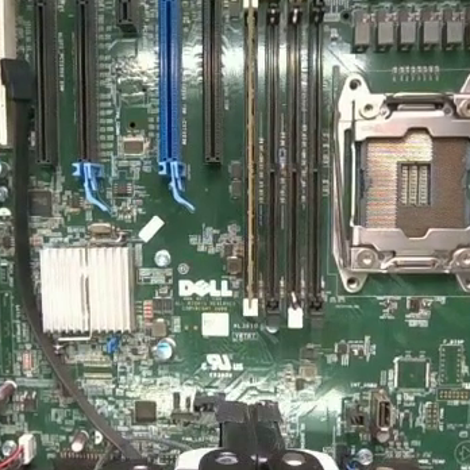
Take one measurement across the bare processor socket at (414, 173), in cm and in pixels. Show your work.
Physical span ≈ 8.5 cm
Opposite edges: (414, 93), (414, 273)
Span in pixels = 273 - 93 = 180 px
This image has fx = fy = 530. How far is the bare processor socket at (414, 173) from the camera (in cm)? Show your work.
Distance = focal length · physical span / span in pixels = 530 · 8.5 / 180 = 25.0 cm
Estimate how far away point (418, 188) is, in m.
0.255
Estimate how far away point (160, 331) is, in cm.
26.6
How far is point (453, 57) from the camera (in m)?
0.250
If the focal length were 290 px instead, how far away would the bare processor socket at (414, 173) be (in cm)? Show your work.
Distance = focal length · physical span / span in pixels = 290 · 8.5 / 180 = 13.7 cm
